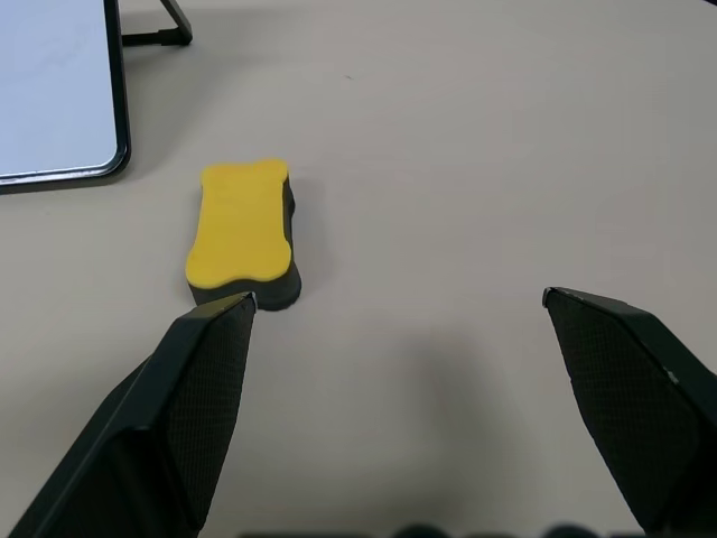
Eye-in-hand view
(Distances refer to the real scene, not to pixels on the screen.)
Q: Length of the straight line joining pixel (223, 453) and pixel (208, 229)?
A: 9.3 cm
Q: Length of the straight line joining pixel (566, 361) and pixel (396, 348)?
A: 6.0 cm
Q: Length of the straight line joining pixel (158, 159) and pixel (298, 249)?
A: 9.0 cm
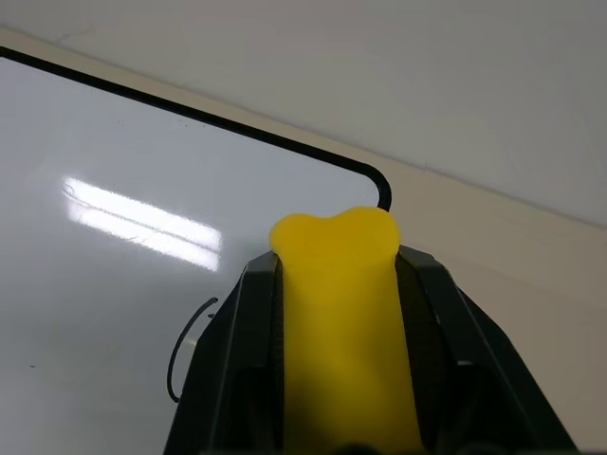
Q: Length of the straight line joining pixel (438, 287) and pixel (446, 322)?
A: 1.0 cm
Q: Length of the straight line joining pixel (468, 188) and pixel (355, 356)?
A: 14.4 cm
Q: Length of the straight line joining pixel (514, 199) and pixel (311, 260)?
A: 15.5 cm
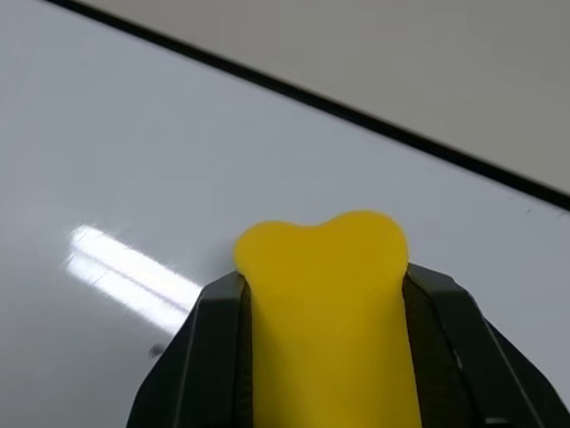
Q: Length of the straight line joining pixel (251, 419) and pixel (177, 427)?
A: 2.0 cm
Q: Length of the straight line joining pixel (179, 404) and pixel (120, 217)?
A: 7.0 cm
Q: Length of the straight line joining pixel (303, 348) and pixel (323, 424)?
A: 1.3 cm
